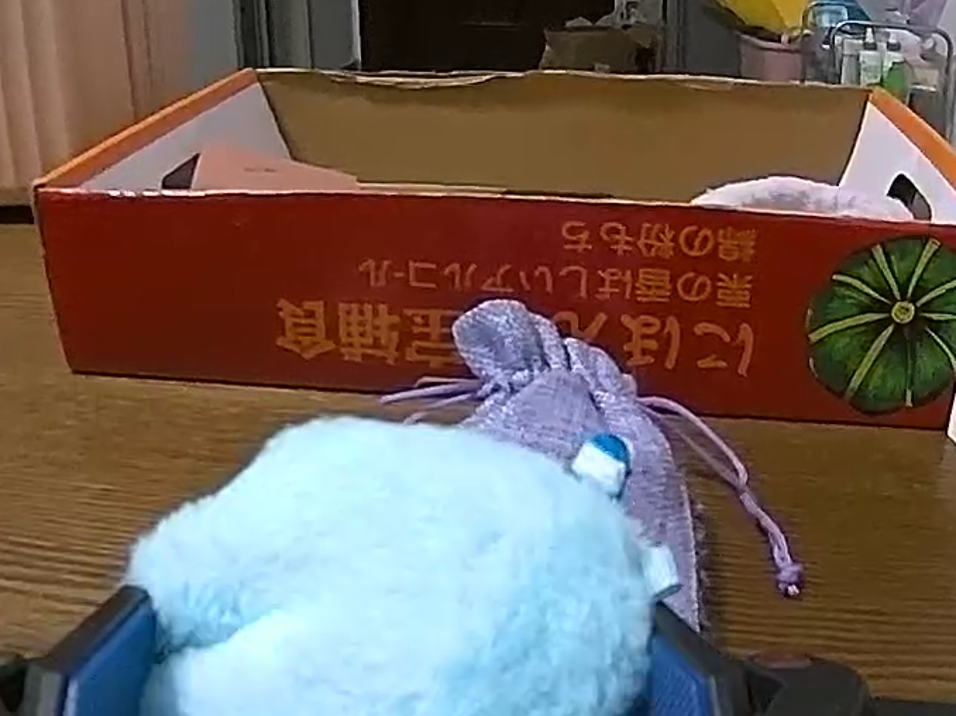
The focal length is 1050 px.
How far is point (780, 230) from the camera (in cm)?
29.4
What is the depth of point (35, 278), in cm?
47.3
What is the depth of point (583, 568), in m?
0.124
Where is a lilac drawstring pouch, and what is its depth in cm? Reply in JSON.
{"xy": [549, 396], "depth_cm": 24.8}
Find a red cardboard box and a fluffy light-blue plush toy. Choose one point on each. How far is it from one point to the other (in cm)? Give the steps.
Red cardboard box: pixel (526, 243), depth ≈ 31.3 cm
Fluffy light-blue plush toy: pixel (387, 643), depth ≈ 11.6 cm
Offset in the image plane ≈ 7.9 cm
Depth offset = 31.3 - 11.6 = 19.7 cm
Total distance = √(offset in the image plane² + depth offset²) = √(7.9² + 19.7²) = 21.2 cm
